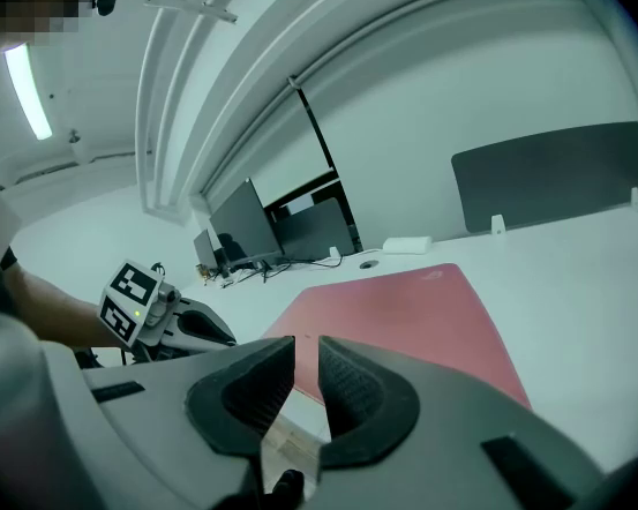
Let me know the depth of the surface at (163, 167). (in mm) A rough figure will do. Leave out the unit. 1311
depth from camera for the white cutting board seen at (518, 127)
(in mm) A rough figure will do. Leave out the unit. Can't see any white cutting board.
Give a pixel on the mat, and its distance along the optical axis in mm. (398, 314), 306 mm
